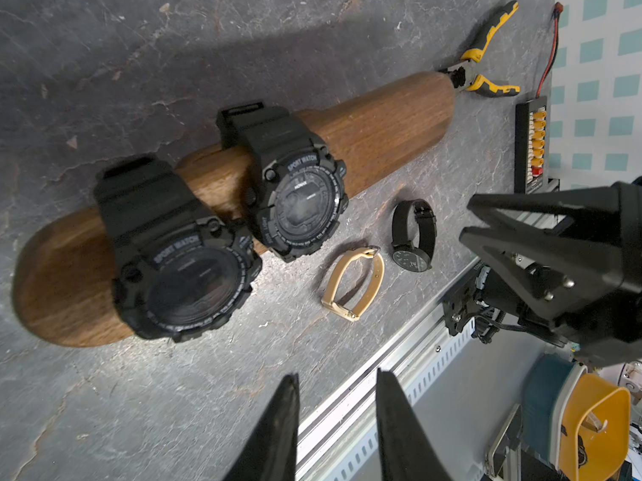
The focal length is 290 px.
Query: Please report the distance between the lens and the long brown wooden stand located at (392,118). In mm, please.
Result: 173 millimeters.
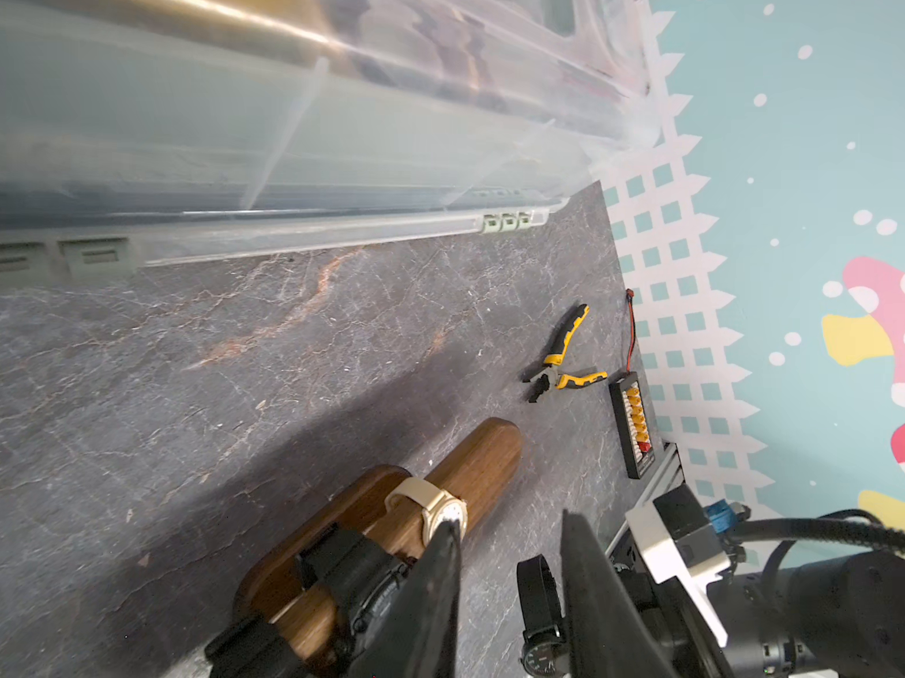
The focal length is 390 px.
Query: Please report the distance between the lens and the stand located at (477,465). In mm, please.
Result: 273 millimeters.
